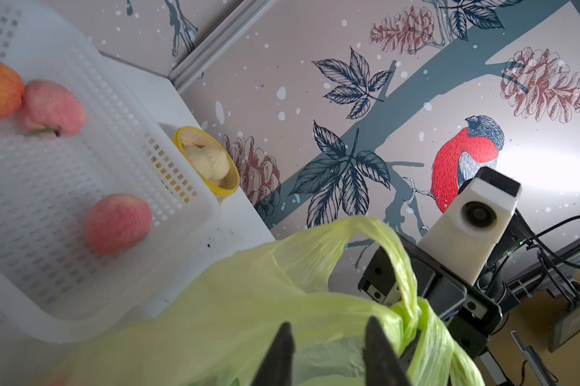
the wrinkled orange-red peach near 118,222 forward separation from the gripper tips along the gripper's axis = 19.2 centimetres.
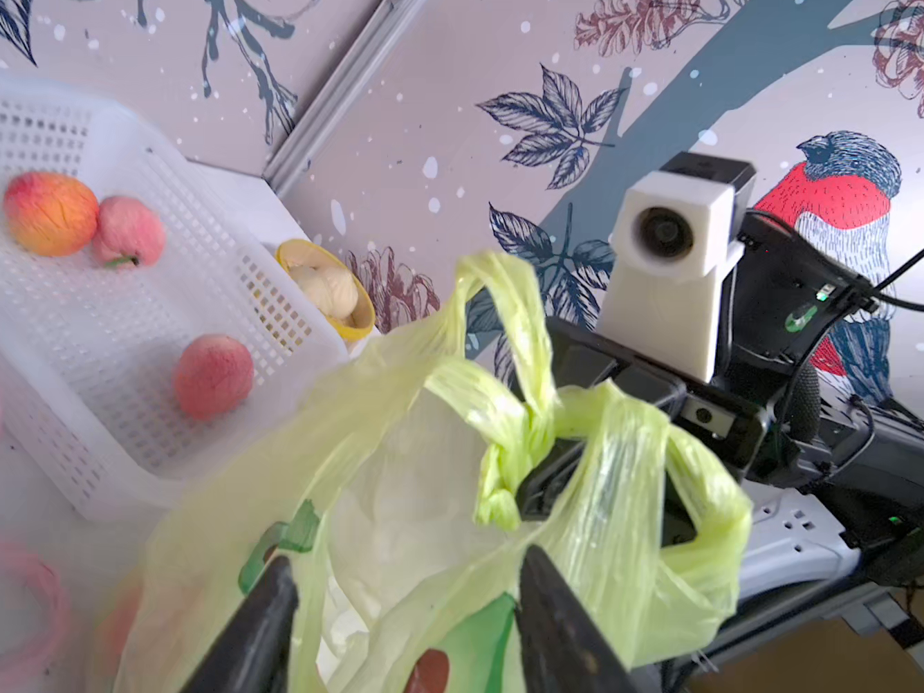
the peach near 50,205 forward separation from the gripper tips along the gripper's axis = 31.0 centimetres.
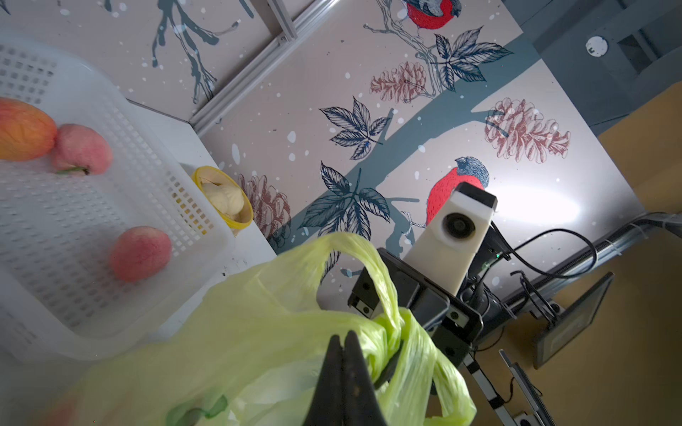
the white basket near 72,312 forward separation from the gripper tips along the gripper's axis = 12.3 centimetres.
